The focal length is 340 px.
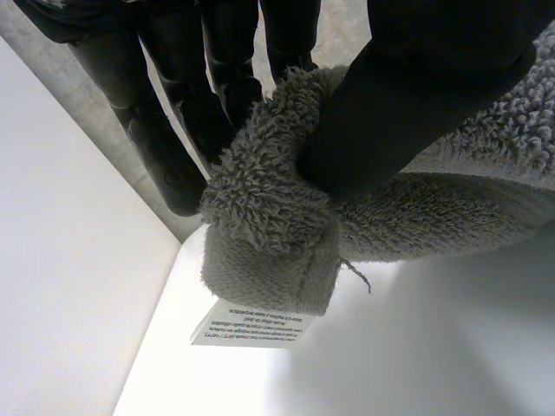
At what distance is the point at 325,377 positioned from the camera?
8.00 inches

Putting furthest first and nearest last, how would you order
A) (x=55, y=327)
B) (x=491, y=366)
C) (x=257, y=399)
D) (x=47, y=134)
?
1. (x=47, y=134)
2. (x=55, y=327)
3. (x=257, y=399)
4. (x=491, y=366)

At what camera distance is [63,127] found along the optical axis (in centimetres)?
52.6

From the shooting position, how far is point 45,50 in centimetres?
54.0

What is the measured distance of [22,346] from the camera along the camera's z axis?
295 millimetres

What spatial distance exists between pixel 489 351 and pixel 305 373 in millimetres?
106

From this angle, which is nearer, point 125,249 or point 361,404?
point 361,404

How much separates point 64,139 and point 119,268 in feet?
0.730

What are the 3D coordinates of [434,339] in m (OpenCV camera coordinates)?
(0.082, 0.068, 0.179)

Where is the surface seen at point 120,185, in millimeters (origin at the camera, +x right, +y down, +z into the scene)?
(-271, -43, 580)

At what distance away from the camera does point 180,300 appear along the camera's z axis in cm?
43.1

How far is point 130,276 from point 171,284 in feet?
0.202

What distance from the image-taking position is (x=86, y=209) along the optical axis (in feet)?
1.522

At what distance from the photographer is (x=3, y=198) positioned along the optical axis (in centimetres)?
36.0

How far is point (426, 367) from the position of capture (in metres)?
0.170

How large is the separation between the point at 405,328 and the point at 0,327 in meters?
0.325

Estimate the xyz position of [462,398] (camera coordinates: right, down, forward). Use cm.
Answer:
(8.2, 8.4, 15.0)

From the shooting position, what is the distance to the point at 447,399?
154 millimetres

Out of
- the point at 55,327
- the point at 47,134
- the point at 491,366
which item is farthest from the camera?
the point at 47,134

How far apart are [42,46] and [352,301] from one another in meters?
0.616

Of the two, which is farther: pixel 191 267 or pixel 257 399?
pixel 191 267

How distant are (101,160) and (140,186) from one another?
81mm
